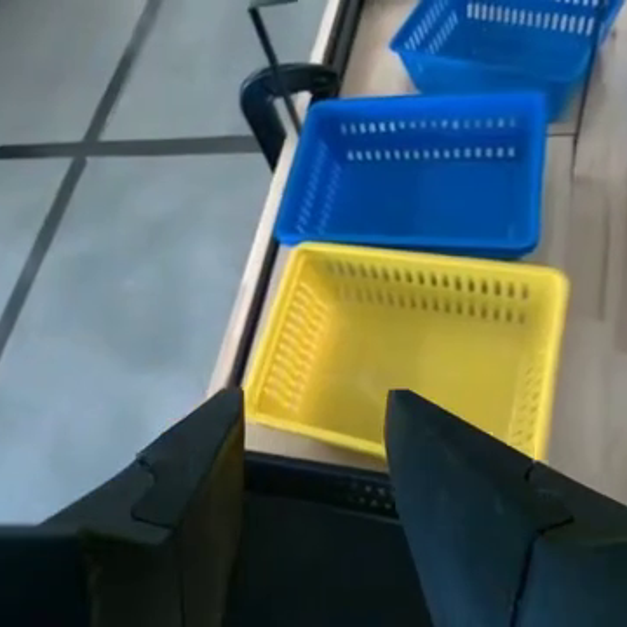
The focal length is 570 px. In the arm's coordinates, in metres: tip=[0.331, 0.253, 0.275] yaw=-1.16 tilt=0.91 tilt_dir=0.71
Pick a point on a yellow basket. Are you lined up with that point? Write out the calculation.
Yellow basket: pixel (434, 324)
Spot straight below the gripper: (463, 561)
Error right in the picture ≈ 0.008 m (measured parallel to the ground, though from here the point appears left of the landing spot)
Error up in the picture ≈ 0.136 m
Picture right, in the arm's axes = (cos(yaw), sin(yaw)) = (cos(-1.16), sin(-1.16)) = (0.399, -0.917)
Picture up, in the arm's axes = (-sin(yaw), cos(yaw)) = (0.917, 0.399)
Move = error right × picture right + error up × picture up = 0.008 × (0.399, -0.917) + 0.136 × (0.917, 0.399) = (0.128, 0.047) m
New position = tip + move = (0.331, 0.253) + (0.128, 0.047) = (0.459, 0.300) m
Distance to move = √(0.128² + 0.047²) = 0.136 m
Lined up (within 0.02 m)? 0.136 ≥ 0.02, so no
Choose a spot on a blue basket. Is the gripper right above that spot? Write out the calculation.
Blue basket: pixel (415, 175)
Spot straight below the gripper: (463, 561)
Error right in the picture ≈ 0.012 m (measured parallel to the ground, though from here the point appears left of the landing spot)
Error up in the picture ≈ 0.251 m
Picture right, in the arm's axes = (cos(yaw), sin(yaw)) = (cos(-1.16), sin(-1.16)) = (0.399, -0.917)
Picture up, in the arm's axes = (-sin(yaw), cos(yaw)) = (0.917, 0.399)
Move = error right × picture right + error up × picture up = 0.012 × (0.399, -0.917) + 0.251 × (0.917, 0.399) = (0.235, 0.089) m
New position = tip + move = (0.331, 0.253) + (0.235, 0.089) = (0.566, 0.342) m
Distance to move = √(0.235² + 0.089²) = 0.251 m
Lined up (within 0.02 m)? 0.251 ≥ 0.02, so no
